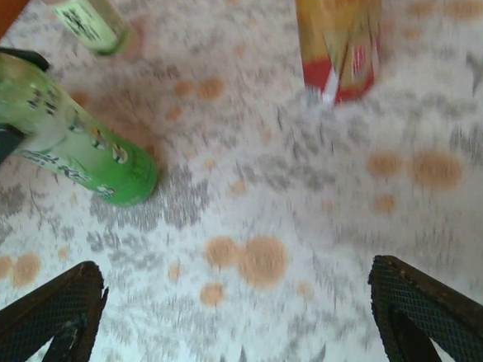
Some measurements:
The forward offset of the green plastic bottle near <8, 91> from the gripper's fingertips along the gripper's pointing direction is 136 mm.
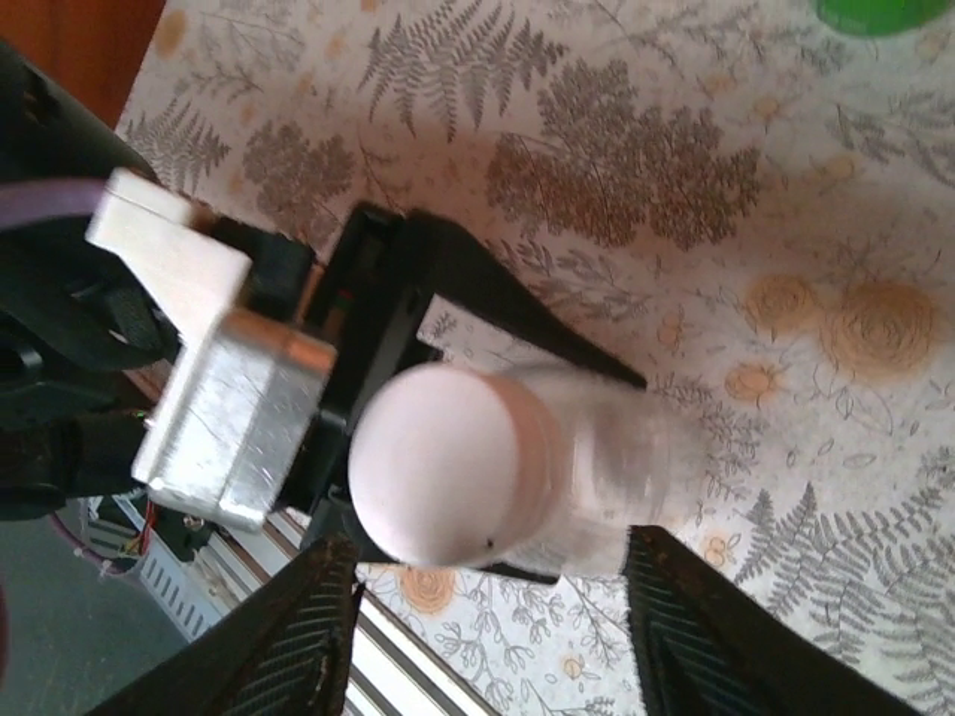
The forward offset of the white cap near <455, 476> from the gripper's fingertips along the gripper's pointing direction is 15 mm.
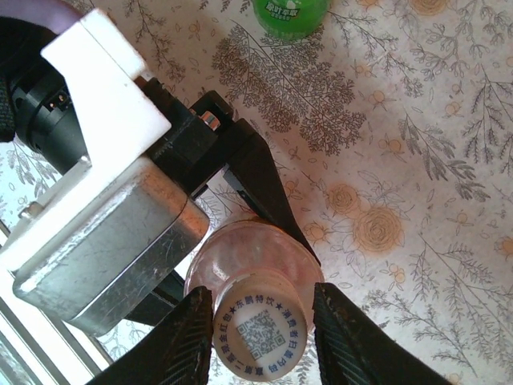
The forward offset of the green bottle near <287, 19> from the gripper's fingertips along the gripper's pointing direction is 214 mm.
